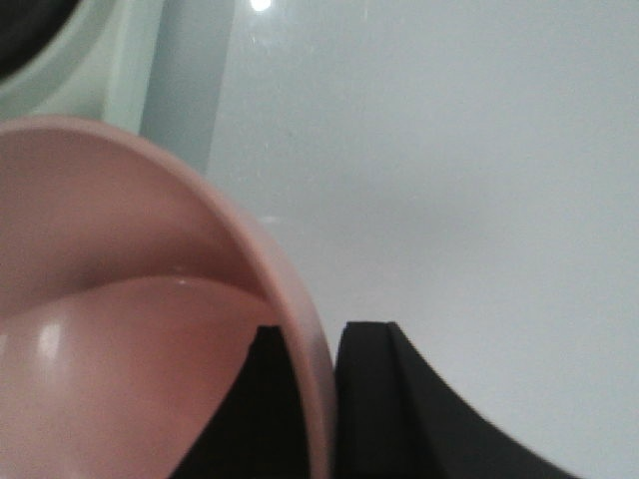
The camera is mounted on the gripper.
**The surface at (259, 100) is how far from the surface at (487, 201), in cm?**
Roughly 11.6 centimetres.

**For this image, is the camera closer to the surface at (346, 224) or not, when compared with the surface at (165, 362)? Reply YES or NO.**
NO

**Depth to the surface at (487, 201), please. Use cm.**
Its depth is about 22.1 centimetres.

**Not the pixel distance, the real one: how far is the surface at (392, 169) from the surface at (165, 362), in cm?**
Around 13.2 centimetres.

**Check: the surface at (200, 161) nearer than 40 centimetres to camera? Reply YES or NO.**
YES

